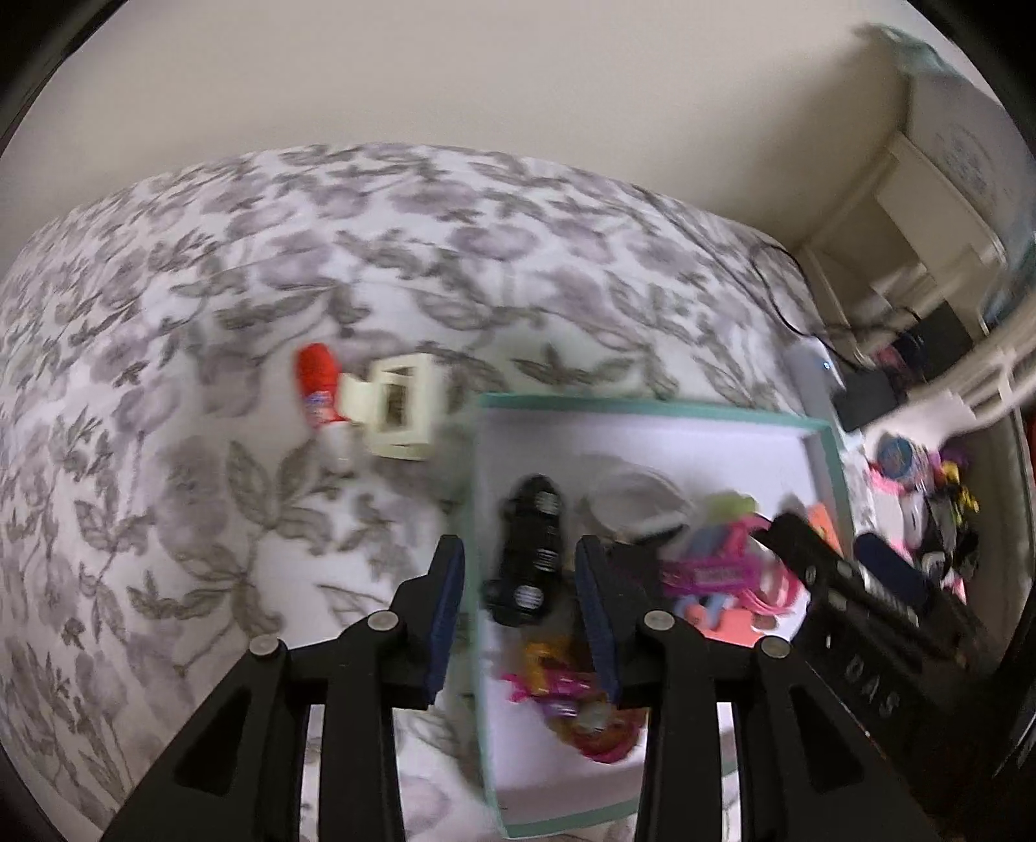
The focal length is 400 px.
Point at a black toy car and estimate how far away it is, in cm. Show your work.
Position in the image: (528, 551)
Edges: (512, 627), (548, 478)
Span in pixels = √((548 − 512)² + (627 − 478)²) = 153 px
Actual span ≈ 7.2 cm
Depth = focal length × actual span / span in pixels = 400 × 7.2 / 153 = 18.8 cm
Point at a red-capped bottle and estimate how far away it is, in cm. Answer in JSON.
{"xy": [319, 396], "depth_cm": 19.1}
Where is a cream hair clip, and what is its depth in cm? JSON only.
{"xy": [399, 412], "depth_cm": 19.5}
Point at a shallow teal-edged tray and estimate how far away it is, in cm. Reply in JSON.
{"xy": [826, 467], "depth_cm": 25.9}
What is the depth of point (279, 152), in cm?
28.9
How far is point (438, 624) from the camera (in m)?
0.073
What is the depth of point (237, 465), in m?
0.186
